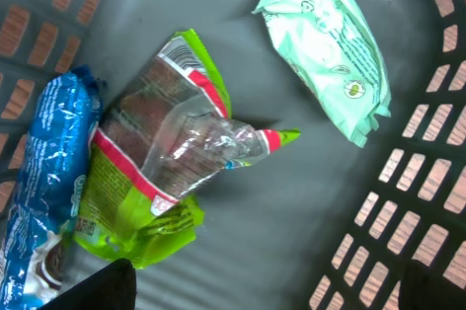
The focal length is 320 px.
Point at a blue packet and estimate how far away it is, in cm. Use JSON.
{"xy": [51, 176], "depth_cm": 19.4}
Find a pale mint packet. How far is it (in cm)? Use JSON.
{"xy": [324, 42], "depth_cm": 20.9}
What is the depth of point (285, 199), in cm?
25.6
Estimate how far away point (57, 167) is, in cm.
19.3
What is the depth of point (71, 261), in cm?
25.3
